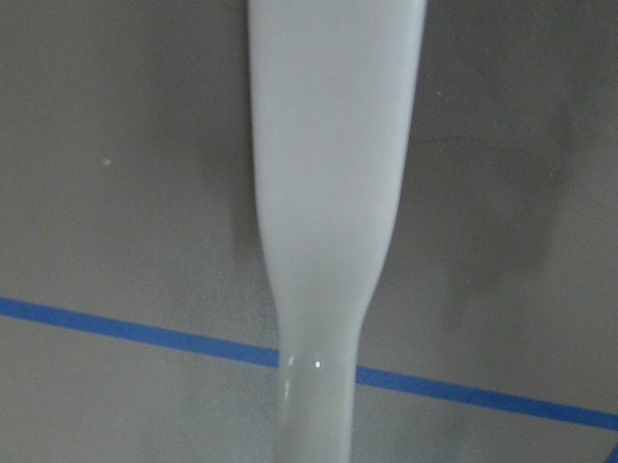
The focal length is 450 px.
nearer of point [345, 217] and point [593, 329] = point [345, 217]
est. distance point [564, 229] to point [216, 297] (centimetres) = 14
point [564, 229] depth estimate (centimetres) = 17
additional distance point [10, 410] beyond point [180, 60] (centimetres) = 8
point [10, 410] to point [593, 329] straight line (centimetres) = 28
